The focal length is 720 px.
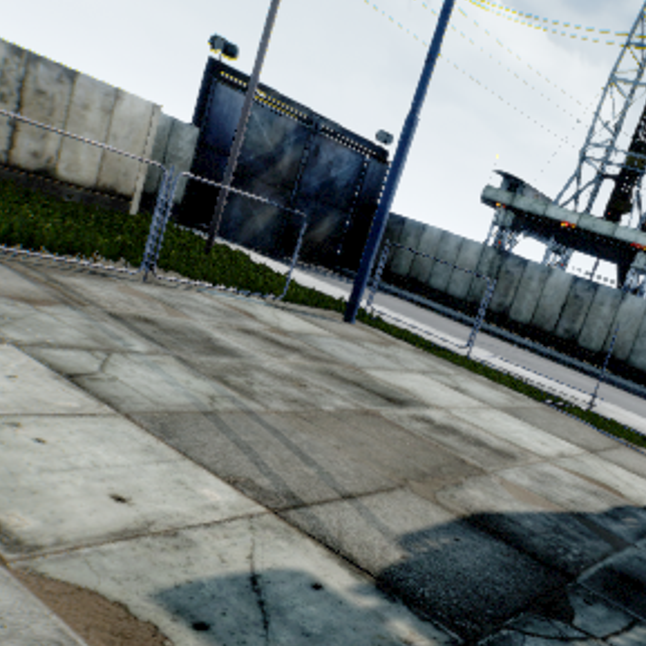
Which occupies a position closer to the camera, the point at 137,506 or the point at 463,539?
the point at 137,506

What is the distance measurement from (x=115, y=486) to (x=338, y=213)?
102ft

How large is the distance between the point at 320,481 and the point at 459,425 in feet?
15.0

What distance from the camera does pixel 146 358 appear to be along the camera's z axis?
9330 millimetres

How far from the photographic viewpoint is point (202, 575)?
4.60 metres

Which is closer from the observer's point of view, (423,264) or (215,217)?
(215,217)

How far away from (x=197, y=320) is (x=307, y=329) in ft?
10.3

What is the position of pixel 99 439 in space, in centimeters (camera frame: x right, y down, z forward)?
(-183, 102, 639)

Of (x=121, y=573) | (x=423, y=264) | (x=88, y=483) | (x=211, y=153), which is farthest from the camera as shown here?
(x=423, y=264)

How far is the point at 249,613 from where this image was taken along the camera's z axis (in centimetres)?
429

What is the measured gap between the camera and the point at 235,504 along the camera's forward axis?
19.1 feet

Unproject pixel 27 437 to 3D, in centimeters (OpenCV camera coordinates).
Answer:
(-225, 94, 605)

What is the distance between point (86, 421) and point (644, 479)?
28.8 ft

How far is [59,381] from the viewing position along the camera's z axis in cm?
758

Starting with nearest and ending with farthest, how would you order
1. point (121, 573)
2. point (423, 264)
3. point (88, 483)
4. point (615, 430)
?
point (121, 573) → point (88, 483) → point (615, 430) → point (423, 264)

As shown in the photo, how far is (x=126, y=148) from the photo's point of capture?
23.4 meters

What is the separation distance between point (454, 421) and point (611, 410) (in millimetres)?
8989

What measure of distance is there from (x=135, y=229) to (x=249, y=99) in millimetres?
4523

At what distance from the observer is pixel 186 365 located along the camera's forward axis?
31.4 feet

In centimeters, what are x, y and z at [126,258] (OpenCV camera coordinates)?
(-416, -128, 1721)

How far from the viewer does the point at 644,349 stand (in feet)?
94.3

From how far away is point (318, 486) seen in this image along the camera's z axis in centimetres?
669

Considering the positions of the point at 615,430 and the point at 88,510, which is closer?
the point at 88,510
